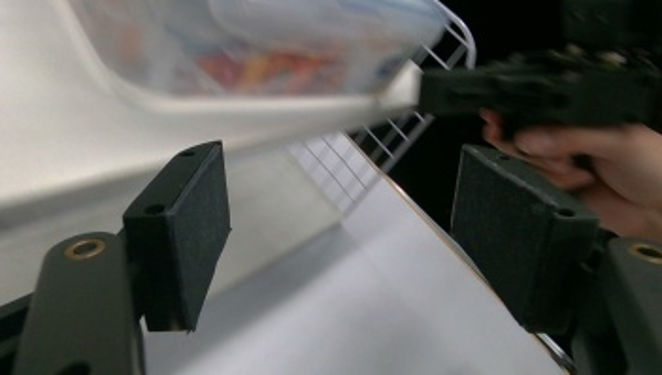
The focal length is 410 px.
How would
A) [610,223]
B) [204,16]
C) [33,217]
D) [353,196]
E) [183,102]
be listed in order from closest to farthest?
[33,217] → [204,16] → [183,102] → [610,223] → [353,196]

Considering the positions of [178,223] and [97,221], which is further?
[97,221]

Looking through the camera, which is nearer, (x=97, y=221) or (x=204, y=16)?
(x=204, y=16)

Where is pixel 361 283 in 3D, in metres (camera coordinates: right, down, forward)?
(0.033, 0.105, 0.450)

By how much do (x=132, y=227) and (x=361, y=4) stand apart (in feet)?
0.54

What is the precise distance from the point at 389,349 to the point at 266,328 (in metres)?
0.13

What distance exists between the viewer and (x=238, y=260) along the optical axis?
1.211 ft

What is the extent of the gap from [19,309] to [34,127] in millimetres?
100

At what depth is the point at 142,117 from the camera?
6.45 inches

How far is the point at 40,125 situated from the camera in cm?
13.7

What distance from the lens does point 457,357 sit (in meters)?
0.45

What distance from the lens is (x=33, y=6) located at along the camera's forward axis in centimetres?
17.4

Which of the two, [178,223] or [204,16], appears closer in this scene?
[178,223]

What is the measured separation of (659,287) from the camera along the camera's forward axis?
63mm

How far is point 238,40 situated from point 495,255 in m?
0.13

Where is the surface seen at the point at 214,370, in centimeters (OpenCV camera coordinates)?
(-9.0, 14.1, 31.2)

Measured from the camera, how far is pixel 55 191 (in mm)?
126

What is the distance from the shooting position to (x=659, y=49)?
232mm

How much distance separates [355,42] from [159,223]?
0.17 meters

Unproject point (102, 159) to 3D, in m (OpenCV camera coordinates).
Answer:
(-0.081, -0.010, 0.141)

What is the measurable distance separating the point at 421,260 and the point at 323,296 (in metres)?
0.17

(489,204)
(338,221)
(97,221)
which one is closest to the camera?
(489,204)

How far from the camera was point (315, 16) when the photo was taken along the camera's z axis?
18.2cm
